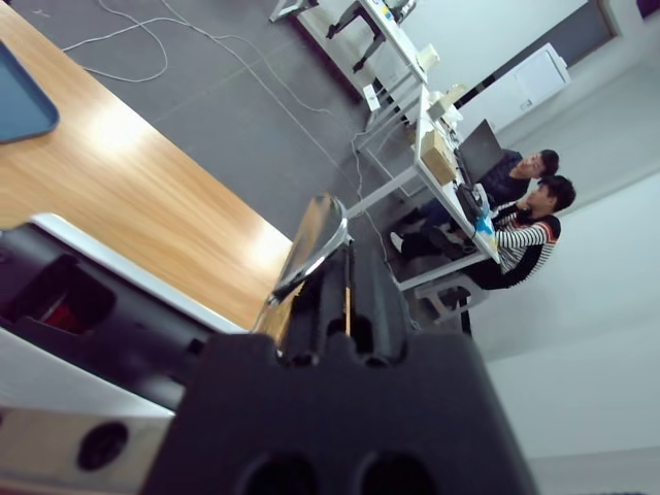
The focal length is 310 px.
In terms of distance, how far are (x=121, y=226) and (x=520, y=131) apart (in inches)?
173.65

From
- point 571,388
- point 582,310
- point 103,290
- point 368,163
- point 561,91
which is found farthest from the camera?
point 561,91

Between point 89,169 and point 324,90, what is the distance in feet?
9.461

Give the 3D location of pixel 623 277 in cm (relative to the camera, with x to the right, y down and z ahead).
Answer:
(194.5, 10.6, 205.6)

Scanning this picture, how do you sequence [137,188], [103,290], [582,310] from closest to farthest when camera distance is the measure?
[103,290] → [137,188] → [582,310]

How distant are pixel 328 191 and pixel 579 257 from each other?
202.0 cm

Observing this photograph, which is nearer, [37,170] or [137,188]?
[37,170]

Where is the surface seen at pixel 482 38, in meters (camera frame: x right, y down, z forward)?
(1.571, -2.452, 3.314)

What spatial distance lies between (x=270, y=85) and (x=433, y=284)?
6.267ft

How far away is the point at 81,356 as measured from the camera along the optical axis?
0.474 feet

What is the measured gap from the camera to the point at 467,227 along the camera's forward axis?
1650mm

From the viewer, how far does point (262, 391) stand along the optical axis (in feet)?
0.163

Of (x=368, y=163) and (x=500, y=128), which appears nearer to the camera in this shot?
(x=368, y=163)

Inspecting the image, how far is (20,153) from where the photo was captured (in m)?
0.339

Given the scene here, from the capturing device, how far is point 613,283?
2087mm

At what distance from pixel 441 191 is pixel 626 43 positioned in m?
3.369

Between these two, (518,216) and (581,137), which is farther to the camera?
(581,137)

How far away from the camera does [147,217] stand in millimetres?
419

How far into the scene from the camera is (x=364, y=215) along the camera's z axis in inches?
94.66

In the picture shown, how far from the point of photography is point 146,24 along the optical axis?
1.598 meters

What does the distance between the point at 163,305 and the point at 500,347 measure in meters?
2.696

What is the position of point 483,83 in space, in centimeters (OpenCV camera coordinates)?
(171.6, -213.2, 361.7)

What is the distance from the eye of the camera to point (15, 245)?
14.6 cm
